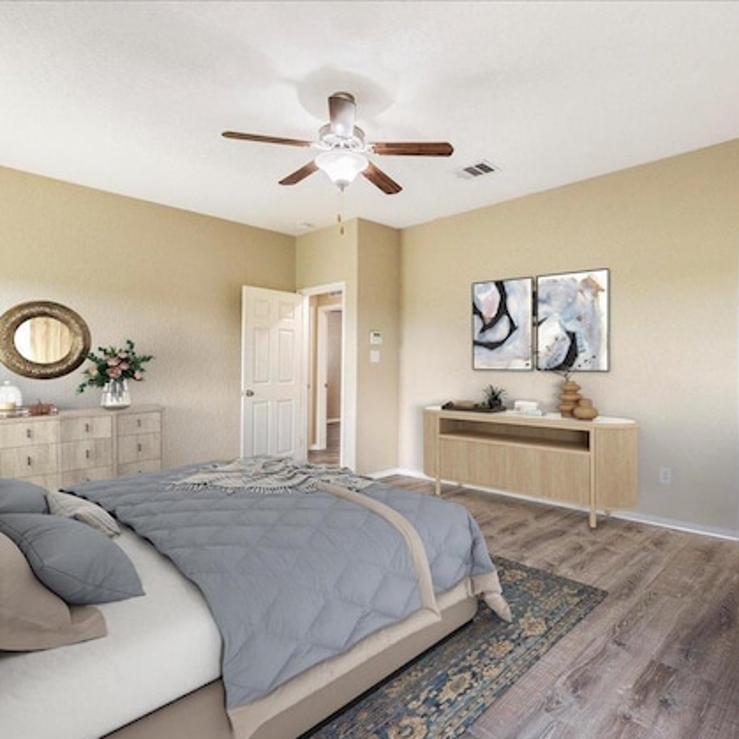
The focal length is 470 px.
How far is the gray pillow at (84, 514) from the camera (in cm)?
181.3
